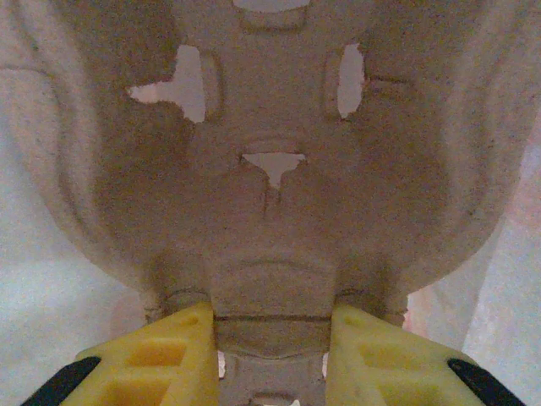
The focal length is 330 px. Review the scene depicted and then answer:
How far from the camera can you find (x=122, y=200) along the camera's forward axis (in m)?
0.083

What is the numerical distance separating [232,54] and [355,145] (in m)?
0.045

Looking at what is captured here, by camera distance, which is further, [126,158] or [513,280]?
[513,280]

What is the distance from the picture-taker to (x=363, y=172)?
10.0cm

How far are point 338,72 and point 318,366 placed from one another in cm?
8.3

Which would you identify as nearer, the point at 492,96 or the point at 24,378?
the point at 492,96

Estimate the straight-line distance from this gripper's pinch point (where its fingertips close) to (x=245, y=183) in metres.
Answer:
0.041

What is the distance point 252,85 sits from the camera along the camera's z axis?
96 mm

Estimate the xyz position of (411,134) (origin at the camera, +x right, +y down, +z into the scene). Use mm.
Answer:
(35, -17, 82)

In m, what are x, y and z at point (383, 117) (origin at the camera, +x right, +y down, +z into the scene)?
(0.031, -0.023, 0.090)

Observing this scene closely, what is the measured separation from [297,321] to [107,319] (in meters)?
0.150

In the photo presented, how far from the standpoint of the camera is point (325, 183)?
10.1 centimetres

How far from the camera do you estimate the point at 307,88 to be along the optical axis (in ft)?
0.316

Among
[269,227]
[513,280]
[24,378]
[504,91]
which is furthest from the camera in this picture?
[24,378]

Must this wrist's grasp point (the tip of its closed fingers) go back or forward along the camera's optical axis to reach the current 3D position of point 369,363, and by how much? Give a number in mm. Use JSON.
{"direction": "back", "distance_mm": 23}

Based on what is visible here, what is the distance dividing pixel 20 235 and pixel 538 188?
0.251m

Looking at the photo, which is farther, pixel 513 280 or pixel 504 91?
pixel 513 280

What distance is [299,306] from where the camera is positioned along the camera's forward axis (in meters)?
0.085

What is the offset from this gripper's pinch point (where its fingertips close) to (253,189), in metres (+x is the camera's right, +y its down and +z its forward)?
(-0.006, -0.037, 0.003)

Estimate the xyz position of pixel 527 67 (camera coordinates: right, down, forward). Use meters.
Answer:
(0.047, -0.025, 0.060)

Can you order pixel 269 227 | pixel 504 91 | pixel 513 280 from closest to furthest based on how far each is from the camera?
pixel 504 91 < pixel 269 227 < pixel 513 280

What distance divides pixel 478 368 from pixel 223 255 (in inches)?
2.25

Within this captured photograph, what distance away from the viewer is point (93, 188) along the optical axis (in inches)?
2.94

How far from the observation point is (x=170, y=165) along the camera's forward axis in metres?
0.098

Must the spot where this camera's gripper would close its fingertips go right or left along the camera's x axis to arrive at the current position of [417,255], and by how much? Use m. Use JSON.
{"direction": "right", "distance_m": 0.035}

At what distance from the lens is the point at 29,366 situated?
0.698ft

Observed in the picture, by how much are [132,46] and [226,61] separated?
1.00 inches
